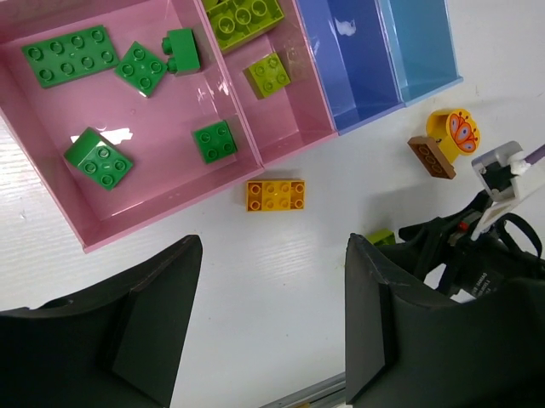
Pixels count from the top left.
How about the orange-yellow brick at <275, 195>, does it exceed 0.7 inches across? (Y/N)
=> Y
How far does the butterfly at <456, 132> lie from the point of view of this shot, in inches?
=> approximately 15.4 inches
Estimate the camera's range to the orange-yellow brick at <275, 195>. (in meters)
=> approximately 0.344 meters
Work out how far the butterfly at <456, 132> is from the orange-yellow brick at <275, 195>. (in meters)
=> approximately 0.232 meters
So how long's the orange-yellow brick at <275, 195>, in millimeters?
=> approximately 63 millimeters
